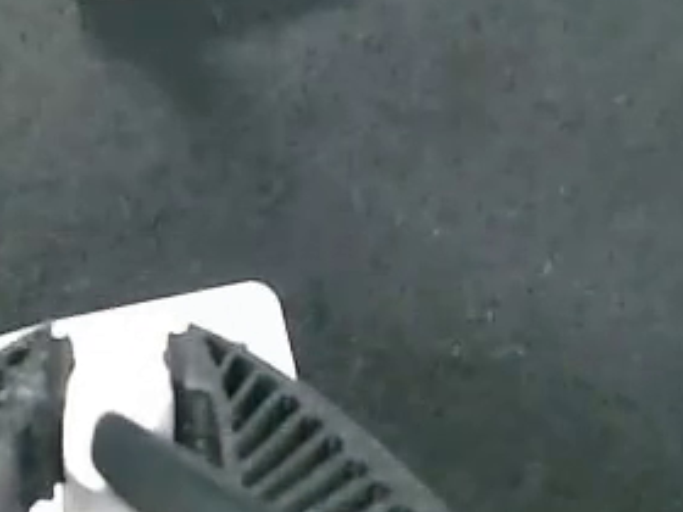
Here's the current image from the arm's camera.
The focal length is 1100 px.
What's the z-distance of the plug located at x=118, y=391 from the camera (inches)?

4.7 in or so.

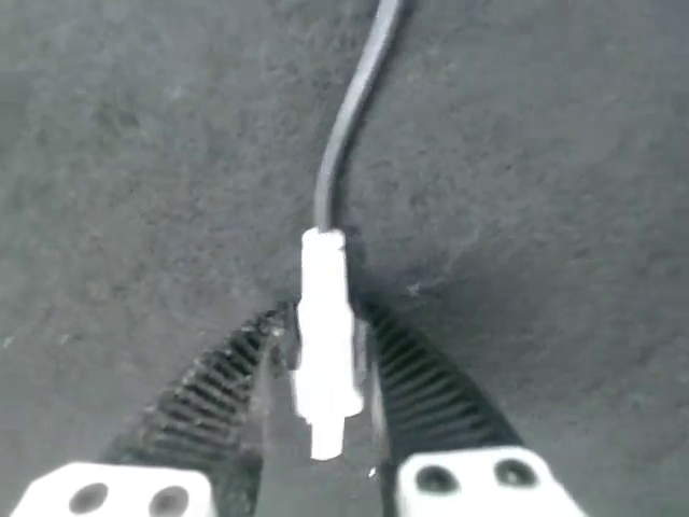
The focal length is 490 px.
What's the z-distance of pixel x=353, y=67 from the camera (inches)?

3.6 in or so.

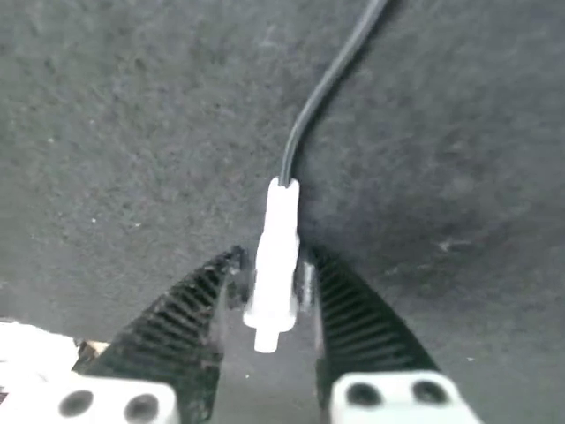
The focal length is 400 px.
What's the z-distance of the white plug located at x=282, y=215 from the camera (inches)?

4.0 in or so.

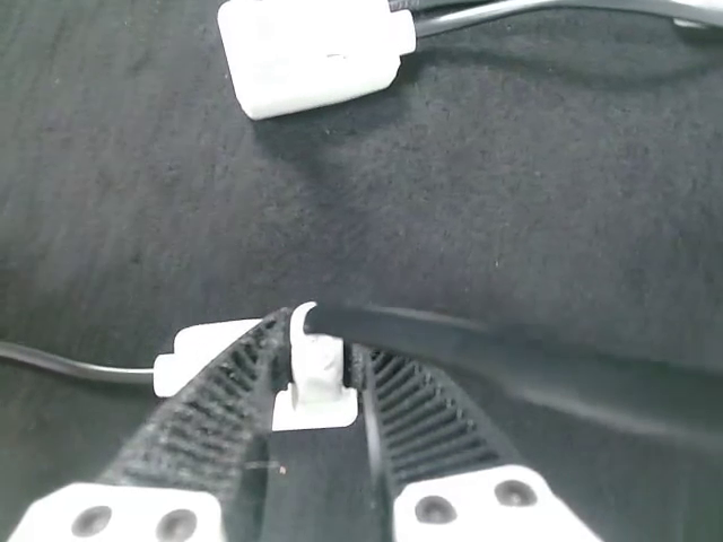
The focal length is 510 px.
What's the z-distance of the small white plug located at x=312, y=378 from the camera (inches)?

4.6 in or so.

